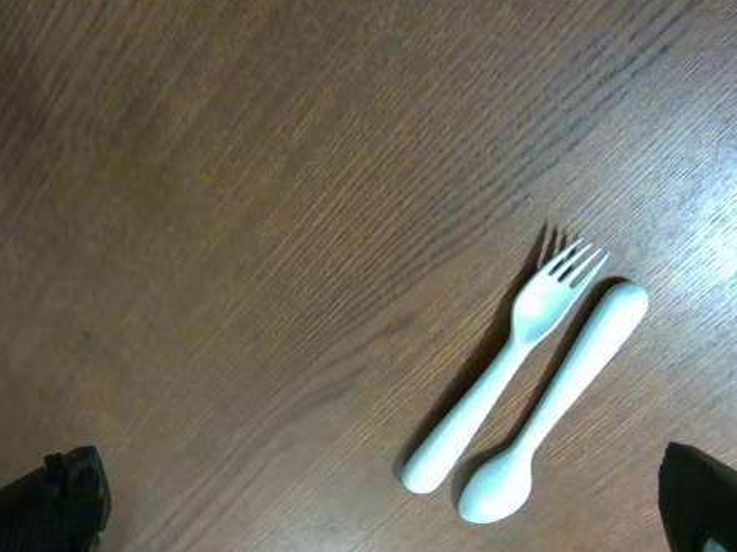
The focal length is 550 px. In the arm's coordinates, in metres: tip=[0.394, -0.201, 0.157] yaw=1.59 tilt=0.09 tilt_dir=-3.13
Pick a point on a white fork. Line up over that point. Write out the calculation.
White fork: pixel (509, 354)
Spot straight below the gripper: (371, 237)
Gap right in the image ≈ 0.067 m
Gap up in the image ≈ -0.056 m
Image right, in the arm's axes = (cos(yaw), sin(yaw)) = (cos(1.59), sin(1.59)) = (-0.019, 1.000)
Image up, in the arm's axes = (-sin(yaw), cos(yaw)) = (-1.000, -0.019)
Move = gap right × image right + gap up × image up = 0.067 × (-0.019, 1.000) + (-0.056) × (-1.000, -0.019) = (0.055, 0.068) m
New position = tip + move = (0.394, -0.201) + (0.055, 0.068) = (0.449, -0.133) m
Length of the move = √(0.055² + 0.068²) = 0.087 m
Lined up to begin with (within 0.02 m)? 0.087 ≥ 0.02, so no
